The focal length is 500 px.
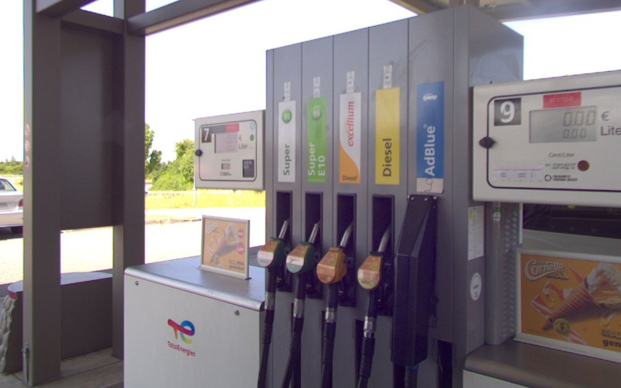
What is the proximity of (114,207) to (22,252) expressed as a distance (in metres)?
7.17

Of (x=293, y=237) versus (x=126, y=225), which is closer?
(x=126, y=225)

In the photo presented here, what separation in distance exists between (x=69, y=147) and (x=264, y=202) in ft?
80.7

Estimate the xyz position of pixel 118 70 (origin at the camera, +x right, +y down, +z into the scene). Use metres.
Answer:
(-1.57, -0.98, 3.97)

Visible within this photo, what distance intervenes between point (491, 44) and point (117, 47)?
3296 millimetres

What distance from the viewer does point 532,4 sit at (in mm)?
1453

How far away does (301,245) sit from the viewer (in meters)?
10.5

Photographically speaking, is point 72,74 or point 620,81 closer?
point 620,81

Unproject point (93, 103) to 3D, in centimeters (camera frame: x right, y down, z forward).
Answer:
(-175, -71, 393)

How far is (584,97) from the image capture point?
125 cm

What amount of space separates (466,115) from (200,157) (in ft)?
4.67

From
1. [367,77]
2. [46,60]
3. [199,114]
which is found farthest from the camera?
[46,60]

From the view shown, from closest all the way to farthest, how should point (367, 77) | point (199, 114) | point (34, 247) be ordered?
point (367, 77) → point (199, 114) → point (34, 247)

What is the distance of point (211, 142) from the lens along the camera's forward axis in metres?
2.42

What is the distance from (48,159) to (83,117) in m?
0.51

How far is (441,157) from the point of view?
1.59 metres

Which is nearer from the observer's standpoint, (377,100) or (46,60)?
(377,100)

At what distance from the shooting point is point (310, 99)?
179 centimetres

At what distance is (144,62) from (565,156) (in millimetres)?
3436

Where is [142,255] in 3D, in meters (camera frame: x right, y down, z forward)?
(-3.18, 1.12, 9.35)

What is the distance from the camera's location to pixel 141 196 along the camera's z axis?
4.04 m

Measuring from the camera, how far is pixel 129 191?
3964 mm

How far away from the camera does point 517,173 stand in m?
1.31
